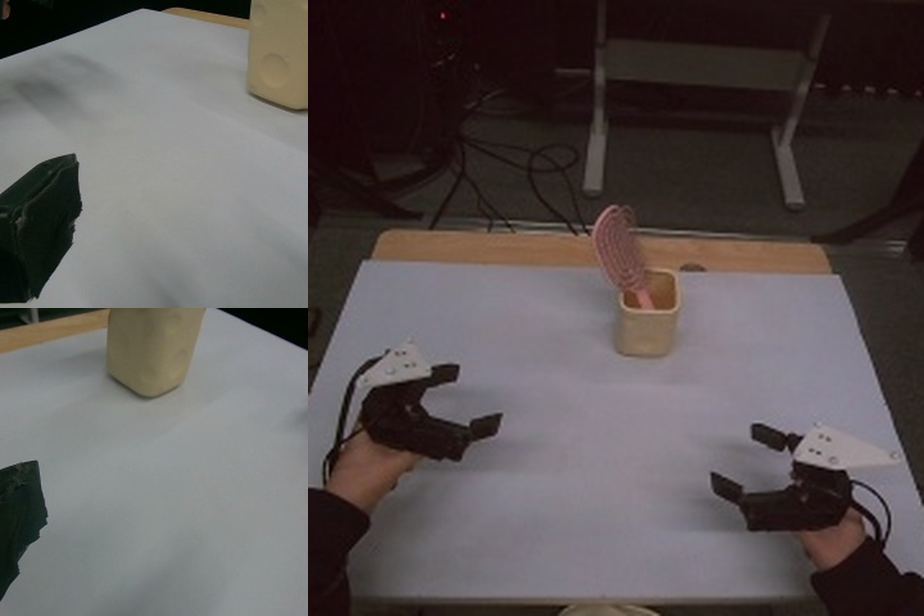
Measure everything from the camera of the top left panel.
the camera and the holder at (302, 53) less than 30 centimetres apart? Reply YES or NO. YES
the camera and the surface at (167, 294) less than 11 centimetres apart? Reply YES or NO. NO
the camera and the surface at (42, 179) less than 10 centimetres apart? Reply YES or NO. YES
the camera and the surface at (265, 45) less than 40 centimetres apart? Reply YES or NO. YES
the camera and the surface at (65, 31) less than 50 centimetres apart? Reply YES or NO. NO
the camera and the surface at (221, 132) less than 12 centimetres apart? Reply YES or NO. NO
